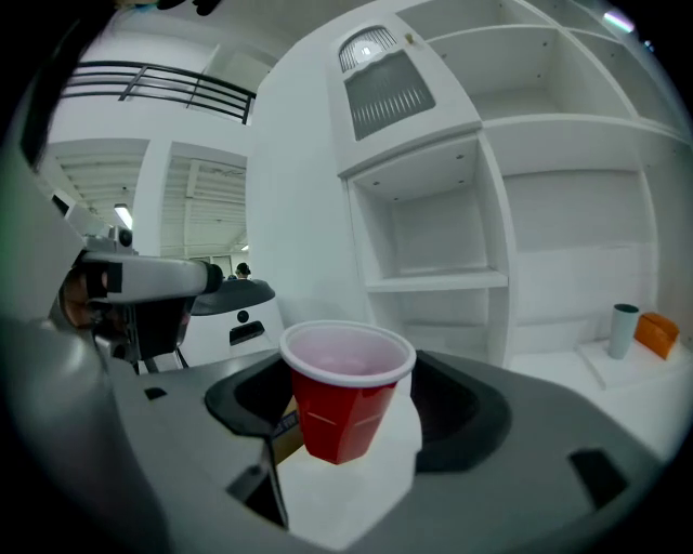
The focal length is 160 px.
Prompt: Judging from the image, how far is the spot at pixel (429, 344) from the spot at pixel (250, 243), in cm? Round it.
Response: ~152 centimeters

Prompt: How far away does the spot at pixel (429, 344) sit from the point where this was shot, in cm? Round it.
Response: ~47 centimeters

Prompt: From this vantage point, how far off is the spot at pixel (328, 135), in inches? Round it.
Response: ~25 inches

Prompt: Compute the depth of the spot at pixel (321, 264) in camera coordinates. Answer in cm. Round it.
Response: ~75 centimeters

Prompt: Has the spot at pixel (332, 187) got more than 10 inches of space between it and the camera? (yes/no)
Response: Yes

